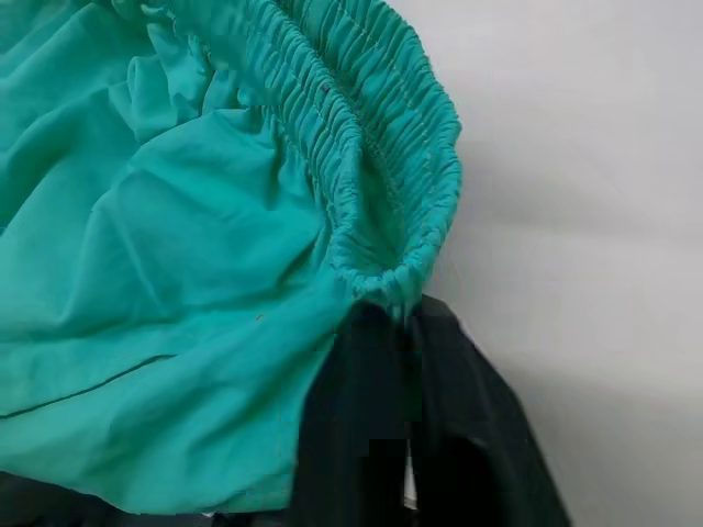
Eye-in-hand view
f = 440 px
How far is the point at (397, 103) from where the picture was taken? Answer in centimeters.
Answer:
about 11.4 cm
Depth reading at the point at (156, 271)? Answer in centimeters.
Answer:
about 13.5 cm
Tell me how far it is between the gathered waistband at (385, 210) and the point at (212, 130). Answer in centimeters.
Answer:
about 7.3 cm
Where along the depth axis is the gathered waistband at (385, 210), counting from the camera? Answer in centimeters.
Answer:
about 11.3 cm
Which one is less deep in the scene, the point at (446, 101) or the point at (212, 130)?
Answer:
the point at (446, 101)
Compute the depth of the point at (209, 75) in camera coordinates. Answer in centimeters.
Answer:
about 15.7 cm
